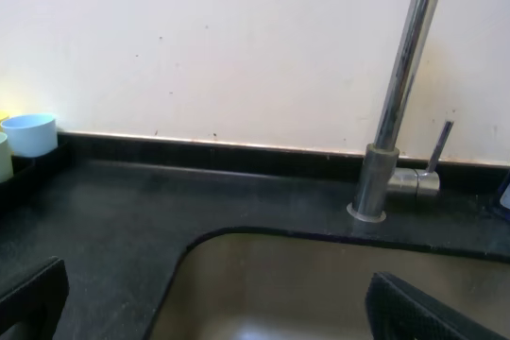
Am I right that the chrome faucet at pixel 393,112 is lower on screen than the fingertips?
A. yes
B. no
B

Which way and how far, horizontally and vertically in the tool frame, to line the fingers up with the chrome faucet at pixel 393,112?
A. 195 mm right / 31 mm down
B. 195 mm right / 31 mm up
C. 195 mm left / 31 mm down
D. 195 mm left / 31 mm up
A

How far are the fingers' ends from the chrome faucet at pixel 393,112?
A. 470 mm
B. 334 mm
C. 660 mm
B

